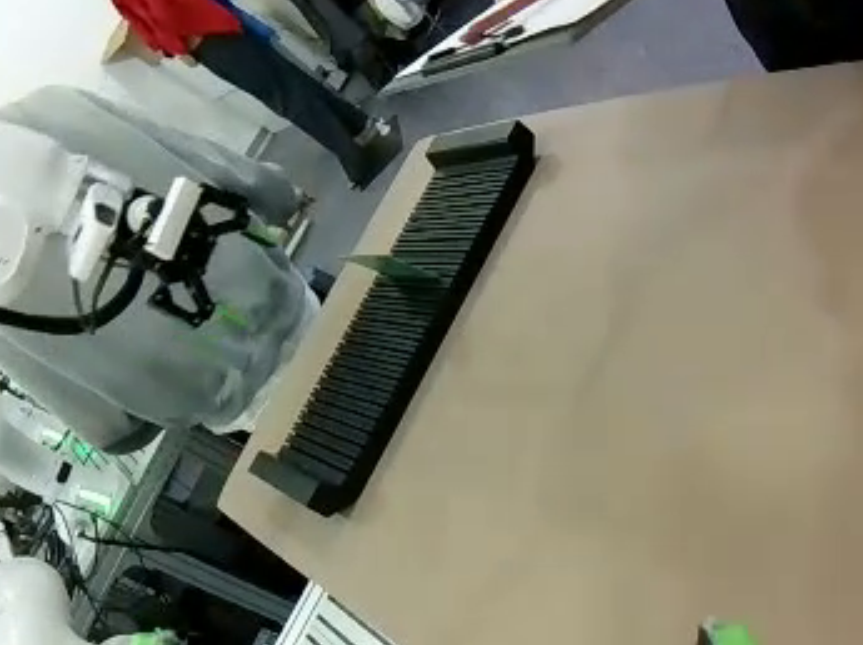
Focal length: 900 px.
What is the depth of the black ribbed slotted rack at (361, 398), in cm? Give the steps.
Real span ≈ 48.0 cm
Edges: (293, 499), (507, 123)
Apparent span = √((507 - 293)² + (499 - 123)²) = 433 px
Distance from the camera = focal length · real span / apparent span = 900 · 48.0 / 433 = 99.8 cm
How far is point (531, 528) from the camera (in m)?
0.712
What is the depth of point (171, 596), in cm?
241.3
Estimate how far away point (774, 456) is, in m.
0.562
